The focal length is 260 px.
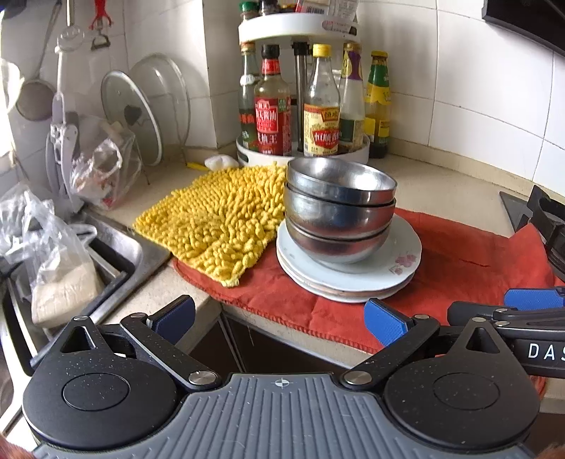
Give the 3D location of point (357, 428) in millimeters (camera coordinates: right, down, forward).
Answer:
(15, 39, 43)

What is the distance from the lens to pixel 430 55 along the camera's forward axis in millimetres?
445

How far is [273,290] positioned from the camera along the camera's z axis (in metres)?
0.269

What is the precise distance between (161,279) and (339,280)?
21.2cm

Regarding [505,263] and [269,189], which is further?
[269,189]

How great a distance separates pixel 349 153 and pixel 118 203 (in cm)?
47.8

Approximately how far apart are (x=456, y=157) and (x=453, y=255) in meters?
0.387

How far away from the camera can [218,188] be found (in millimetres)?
447

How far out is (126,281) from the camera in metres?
0.289

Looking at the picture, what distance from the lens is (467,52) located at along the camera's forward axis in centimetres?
38.5

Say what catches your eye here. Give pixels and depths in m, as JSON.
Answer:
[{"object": "sink", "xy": [105, 261], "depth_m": 0.339}, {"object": "white turntable rack", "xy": [265, 158], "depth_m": 0.489}, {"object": "red cloth", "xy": [459, 254], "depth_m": 0.309}, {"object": "yellow chenille mat", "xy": [219, 219], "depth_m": 0.371}]

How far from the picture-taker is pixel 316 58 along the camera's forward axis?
1.230ft

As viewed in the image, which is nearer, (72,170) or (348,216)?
(348,216)

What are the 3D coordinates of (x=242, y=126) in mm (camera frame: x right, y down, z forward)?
(-85, -240, 517)

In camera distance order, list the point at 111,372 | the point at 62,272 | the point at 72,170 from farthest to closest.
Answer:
the point at 72,170, the point at 62,272, the point at 111,372

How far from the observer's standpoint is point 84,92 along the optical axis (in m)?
0.411

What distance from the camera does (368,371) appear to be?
0.063 m

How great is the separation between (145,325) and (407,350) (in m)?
0.092
